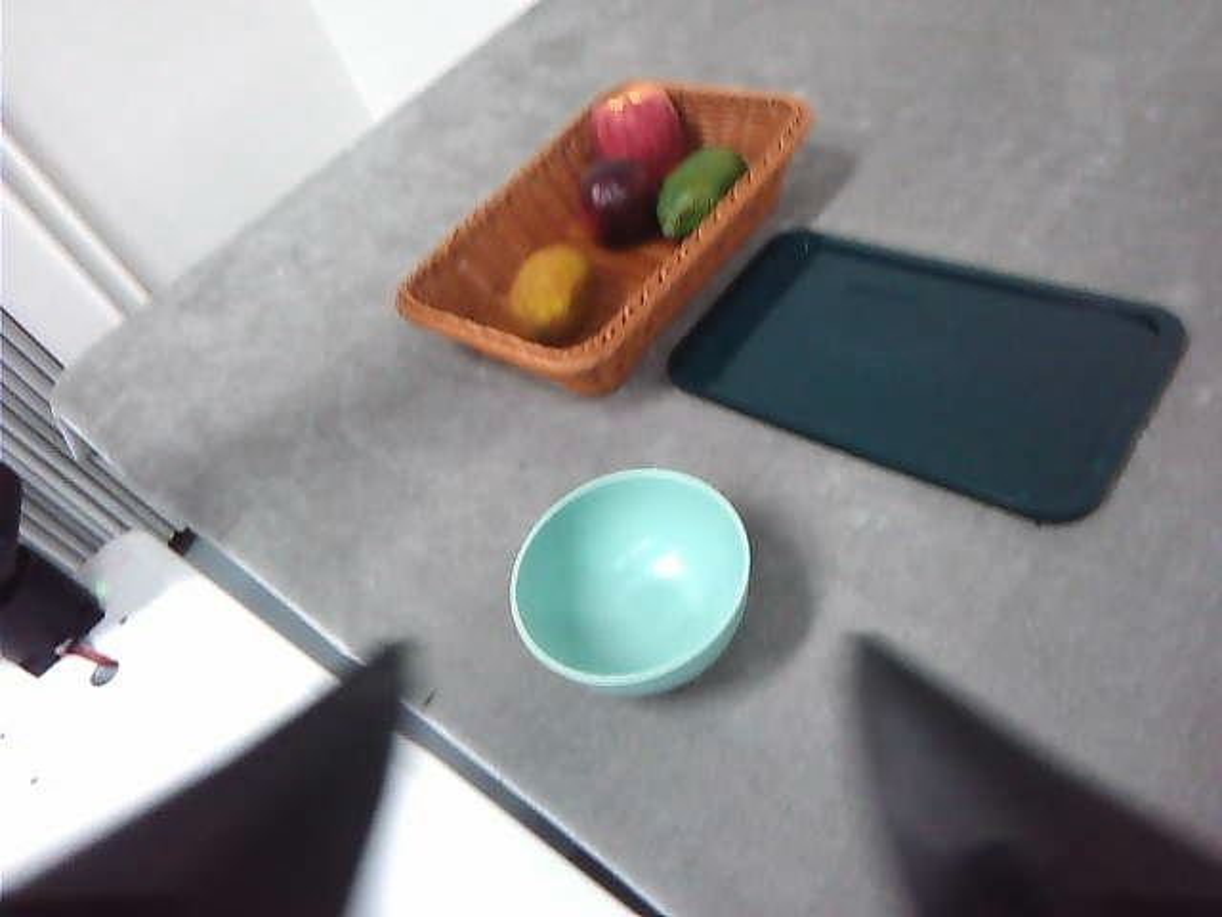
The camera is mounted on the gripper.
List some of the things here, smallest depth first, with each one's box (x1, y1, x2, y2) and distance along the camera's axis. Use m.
mint green bowl: [510, 470, 750, 693]; 0.463 m
dark green tray: [670, 231, 1186, 522]; 0.480 m
yellow lemon: [510, 245, 592, 344]; 0.565 m
green avocado: [657, 147, 747, 239]; 0.592 m
brown wicker basket: [397, 82, 813, 395]; 0.631 m
red apple: [590, 84, 691, 189]; 0.638 m

